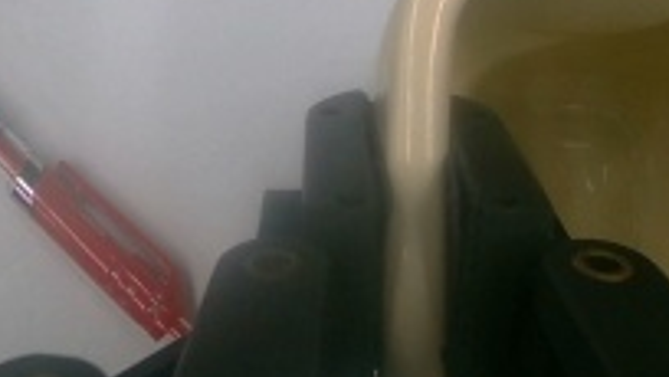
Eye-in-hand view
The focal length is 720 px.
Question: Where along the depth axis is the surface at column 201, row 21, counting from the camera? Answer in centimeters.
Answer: Approximately 18.4 centimeters.

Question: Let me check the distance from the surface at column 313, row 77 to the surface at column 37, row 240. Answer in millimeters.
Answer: Approximately 81 millimeters.

